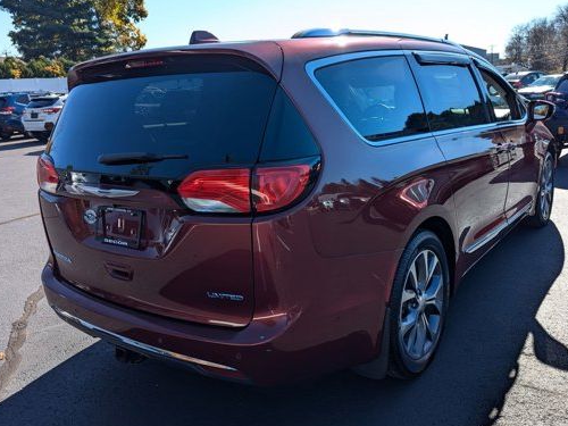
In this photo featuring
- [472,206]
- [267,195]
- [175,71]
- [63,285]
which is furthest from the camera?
[472,206]

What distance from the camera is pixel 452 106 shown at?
10.9ft

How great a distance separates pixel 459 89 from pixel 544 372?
1907 millimetres

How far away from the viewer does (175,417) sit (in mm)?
2666

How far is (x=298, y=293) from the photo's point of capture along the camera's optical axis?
209 centimetres

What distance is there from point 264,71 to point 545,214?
14.5ft

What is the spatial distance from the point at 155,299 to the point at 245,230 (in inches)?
23.5

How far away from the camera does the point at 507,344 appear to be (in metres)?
3.12

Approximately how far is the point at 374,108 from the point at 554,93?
7.71 m

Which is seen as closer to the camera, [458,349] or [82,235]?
[82,235]

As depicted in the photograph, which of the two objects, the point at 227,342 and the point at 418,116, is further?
the point at 418,116

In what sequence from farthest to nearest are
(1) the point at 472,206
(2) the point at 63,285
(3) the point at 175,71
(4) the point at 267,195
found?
1. (1) the point at 472,206
2. (2) the point at 63,285
3. (3) the point at 175,71
4. (4) the point at 267,195

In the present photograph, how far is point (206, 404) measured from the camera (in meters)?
2.76

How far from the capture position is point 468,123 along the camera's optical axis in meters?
3.47

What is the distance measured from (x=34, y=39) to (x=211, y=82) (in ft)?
164

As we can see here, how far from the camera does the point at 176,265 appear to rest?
85.3 inches

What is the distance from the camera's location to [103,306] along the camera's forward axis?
2519 mm

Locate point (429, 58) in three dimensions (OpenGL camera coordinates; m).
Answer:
(0.95, 1.00, -3.26)

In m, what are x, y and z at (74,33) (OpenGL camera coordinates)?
(-16.29, 14.00, -40.66)

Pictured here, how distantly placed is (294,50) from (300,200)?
0.72 m

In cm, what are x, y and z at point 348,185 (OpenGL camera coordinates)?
(28, 12, -220)

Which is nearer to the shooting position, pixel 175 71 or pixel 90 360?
pixel 175 71

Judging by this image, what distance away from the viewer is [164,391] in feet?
9.53
